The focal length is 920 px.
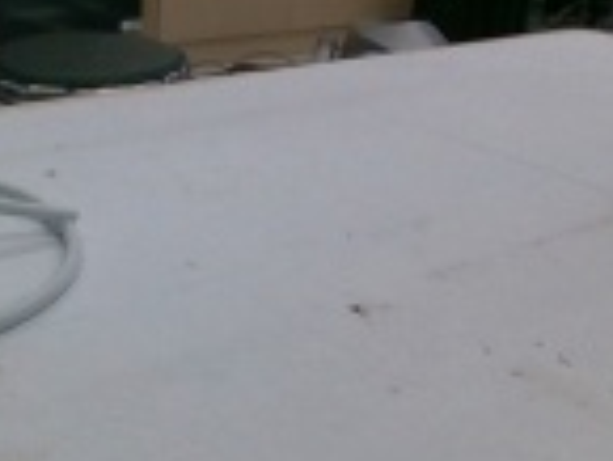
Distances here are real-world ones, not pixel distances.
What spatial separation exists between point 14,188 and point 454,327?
17.6 cm

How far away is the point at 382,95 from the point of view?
1.754ft

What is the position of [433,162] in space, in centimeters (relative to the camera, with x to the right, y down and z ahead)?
(5.5, -3.1, 43.2)

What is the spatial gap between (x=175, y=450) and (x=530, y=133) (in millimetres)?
320

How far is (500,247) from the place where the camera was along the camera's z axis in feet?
1.140

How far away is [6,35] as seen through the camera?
2689 mm

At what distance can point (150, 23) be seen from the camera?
2.959 m

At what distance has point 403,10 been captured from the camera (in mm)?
3664

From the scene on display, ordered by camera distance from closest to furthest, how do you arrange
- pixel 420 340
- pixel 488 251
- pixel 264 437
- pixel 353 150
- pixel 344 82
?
1. pixel 264 437
2. pixel 420 340
3. pixel 488 251
4. pixel 353 150
5. pixel 344 82

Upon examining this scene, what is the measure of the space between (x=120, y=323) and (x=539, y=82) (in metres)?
0.392

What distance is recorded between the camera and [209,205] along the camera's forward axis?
14.23 inches

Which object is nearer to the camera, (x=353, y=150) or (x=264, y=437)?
(x=264, y=437)

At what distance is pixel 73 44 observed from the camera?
1.430 m

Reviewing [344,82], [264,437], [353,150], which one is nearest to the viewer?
[264,437]

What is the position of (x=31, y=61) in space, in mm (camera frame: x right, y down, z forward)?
(-406, -251, 1308)

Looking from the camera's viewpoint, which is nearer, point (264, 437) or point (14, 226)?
point (264, 437)

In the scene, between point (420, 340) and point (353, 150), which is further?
point (353, 150)

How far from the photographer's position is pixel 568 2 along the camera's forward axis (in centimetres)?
374.5

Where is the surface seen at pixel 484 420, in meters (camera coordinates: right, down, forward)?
(0.043, 0.048, 0.245)

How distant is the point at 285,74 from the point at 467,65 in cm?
12.8

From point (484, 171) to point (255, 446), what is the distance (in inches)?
9.19

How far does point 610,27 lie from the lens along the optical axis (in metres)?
3.596

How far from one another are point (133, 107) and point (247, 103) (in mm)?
63
